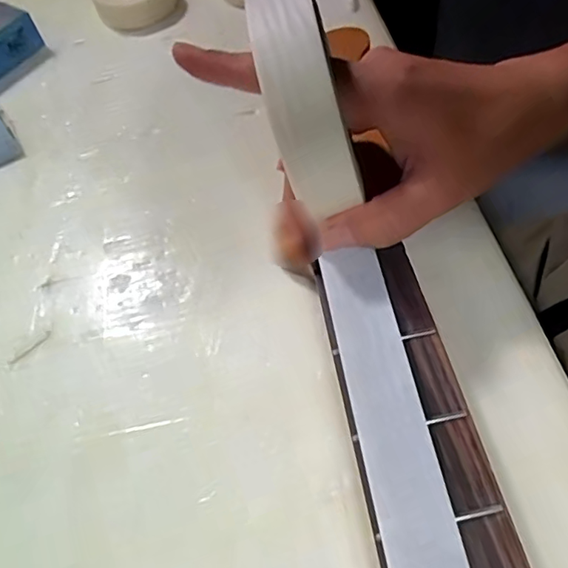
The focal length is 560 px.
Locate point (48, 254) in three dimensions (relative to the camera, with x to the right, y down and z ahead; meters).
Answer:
(-0.120, -0.015, 0.293)

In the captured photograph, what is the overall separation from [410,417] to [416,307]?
0.158 ft

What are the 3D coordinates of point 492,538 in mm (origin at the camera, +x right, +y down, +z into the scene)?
(67, 81, 181)

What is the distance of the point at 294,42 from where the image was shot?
190mm

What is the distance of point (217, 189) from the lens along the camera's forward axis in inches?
11.74

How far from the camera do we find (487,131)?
0.702ft

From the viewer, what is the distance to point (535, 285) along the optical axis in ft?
1.512

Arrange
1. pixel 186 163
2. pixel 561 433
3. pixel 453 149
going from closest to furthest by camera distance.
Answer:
pixel 453 149
pixel 561 433
pixel 186 163

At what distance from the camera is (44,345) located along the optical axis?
26.8 cm

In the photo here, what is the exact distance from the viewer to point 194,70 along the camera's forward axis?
0.210m

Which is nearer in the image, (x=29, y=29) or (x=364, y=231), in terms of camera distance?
(x=364, y=231)

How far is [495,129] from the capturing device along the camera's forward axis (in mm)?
215

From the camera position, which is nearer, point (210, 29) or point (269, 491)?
point (269, 491)

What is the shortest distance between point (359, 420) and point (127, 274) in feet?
0.466

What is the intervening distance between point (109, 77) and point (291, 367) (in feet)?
0.791

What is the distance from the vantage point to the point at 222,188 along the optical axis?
11.75 inches

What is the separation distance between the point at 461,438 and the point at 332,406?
0.056 meters

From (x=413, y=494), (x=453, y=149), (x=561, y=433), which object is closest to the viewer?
(x=413, y=494)

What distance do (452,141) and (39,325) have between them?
0.204 m

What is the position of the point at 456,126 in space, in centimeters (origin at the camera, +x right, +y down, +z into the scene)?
(6.7, -6.1, 21.1)

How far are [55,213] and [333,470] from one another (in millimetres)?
203

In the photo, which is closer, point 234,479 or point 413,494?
point 413,494

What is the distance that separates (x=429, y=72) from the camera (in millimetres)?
209
